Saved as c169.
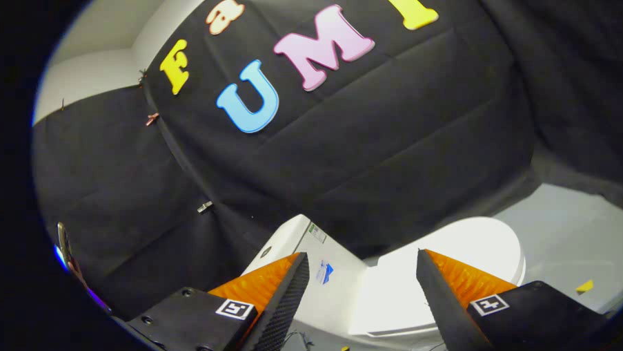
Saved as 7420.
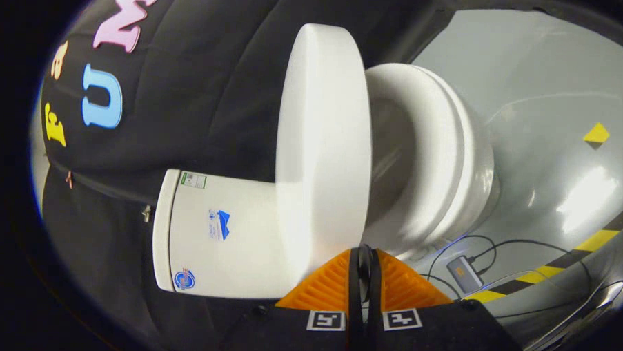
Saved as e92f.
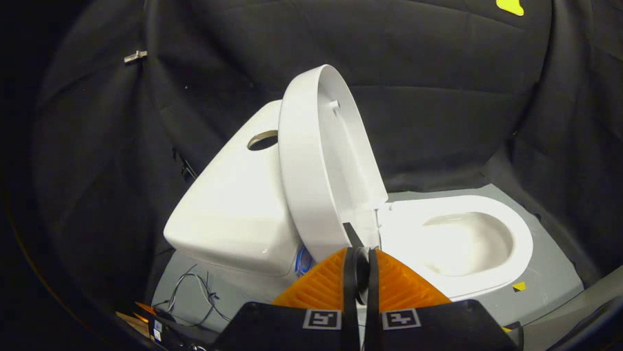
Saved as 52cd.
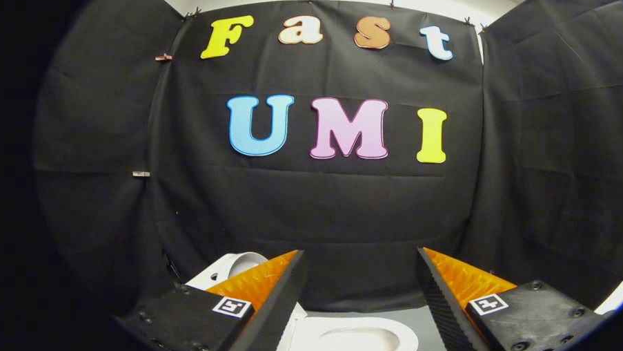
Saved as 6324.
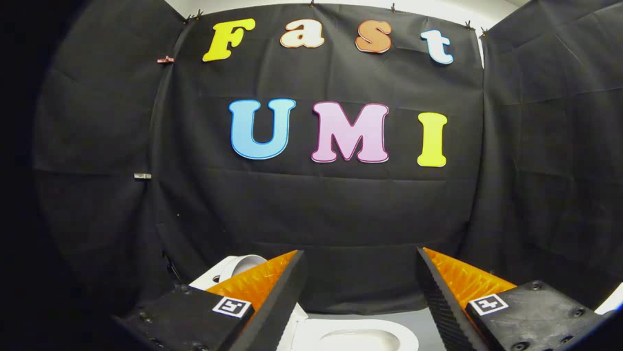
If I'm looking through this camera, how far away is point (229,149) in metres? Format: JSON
{"value_m": 1.090}

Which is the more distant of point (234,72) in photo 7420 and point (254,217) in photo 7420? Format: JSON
{"value": "point (234,72) in photo 7420"}

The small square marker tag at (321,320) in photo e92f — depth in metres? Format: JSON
{"value_m": 0.069}

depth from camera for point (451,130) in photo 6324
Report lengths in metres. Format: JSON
{"value_m": 1.015}

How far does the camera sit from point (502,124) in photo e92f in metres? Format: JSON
{"value_m": 0.797}

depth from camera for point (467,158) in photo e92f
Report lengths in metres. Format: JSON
{"value_m": 0.971}

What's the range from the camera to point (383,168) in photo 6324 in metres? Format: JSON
{"value_m": 1.026}

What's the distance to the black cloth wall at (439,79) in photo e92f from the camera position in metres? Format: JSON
{"value_m": 0.689}

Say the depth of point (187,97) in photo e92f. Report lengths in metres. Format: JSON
{"value_m": 0.875}

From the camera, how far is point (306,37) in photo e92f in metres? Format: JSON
{"value_m": 0.641}

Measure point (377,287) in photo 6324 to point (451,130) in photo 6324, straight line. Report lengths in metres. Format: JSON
{"value_m": 1.078}

